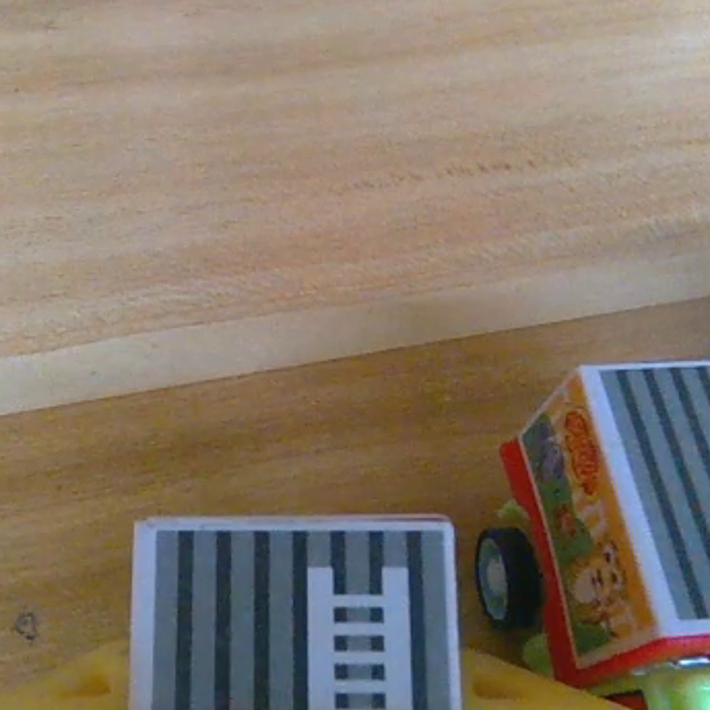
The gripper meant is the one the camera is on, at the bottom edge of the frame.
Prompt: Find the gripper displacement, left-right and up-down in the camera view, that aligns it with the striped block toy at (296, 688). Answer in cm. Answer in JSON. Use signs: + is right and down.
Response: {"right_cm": 0.1, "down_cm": -2.4}

